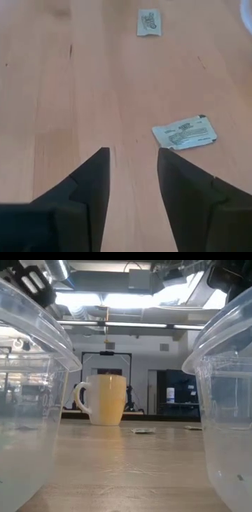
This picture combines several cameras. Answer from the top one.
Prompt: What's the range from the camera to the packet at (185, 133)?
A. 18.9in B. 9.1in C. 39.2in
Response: B

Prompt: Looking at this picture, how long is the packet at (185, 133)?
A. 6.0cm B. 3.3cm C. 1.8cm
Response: A

